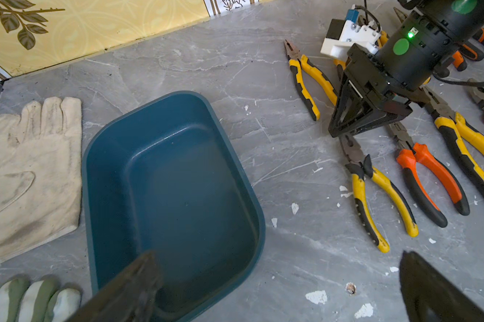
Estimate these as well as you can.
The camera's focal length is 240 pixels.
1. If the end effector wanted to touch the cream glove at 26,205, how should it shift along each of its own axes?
Left 347 mm, down 158 mm, forward 194 mm.
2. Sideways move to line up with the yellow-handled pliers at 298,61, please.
Right 41 mm.
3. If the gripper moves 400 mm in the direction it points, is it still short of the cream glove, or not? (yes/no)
No.
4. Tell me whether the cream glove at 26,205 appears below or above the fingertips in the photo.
Above.
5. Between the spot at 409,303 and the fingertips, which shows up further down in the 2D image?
The spot at 409,303.
